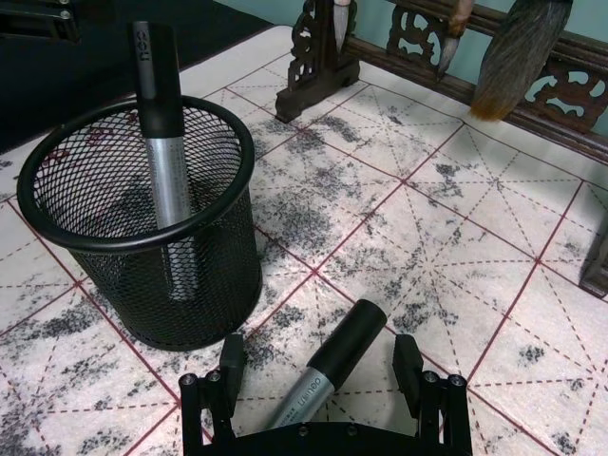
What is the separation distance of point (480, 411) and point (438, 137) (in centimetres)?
21.4

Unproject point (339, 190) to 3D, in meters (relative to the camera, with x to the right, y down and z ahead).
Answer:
(0.025, -0.028, 0.270)

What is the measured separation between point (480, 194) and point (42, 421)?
29.1cm

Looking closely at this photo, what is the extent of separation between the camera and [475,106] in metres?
0.231

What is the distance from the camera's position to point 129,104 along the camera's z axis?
17.6 centimetres

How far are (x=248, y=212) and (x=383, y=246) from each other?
0.105 metres

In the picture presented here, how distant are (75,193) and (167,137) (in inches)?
2.26

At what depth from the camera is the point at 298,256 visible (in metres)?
0.234

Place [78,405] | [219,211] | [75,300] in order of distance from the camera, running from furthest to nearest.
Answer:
[75,300] → [78,405] → [219,211]

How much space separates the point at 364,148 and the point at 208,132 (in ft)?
0.502

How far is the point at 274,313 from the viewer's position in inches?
8.24

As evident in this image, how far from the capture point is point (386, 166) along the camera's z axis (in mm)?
287

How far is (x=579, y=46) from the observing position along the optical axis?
0.646 ft

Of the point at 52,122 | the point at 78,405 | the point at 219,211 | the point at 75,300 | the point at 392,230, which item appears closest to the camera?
the point at 219,211

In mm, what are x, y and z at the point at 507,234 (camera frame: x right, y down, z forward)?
(135, 3, 247)

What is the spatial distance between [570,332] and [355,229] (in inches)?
5.28

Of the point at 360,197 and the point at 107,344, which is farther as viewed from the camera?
the point at 360,197

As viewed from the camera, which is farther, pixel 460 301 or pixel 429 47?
pixel 429 47

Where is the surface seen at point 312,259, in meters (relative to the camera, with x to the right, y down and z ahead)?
(0.004, 0.019, 0.232)

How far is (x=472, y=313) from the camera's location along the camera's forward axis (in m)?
0.211

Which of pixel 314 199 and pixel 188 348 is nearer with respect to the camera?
pixel 188 348

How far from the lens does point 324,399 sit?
17.1 centimetres

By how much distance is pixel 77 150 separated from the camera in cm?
18.1
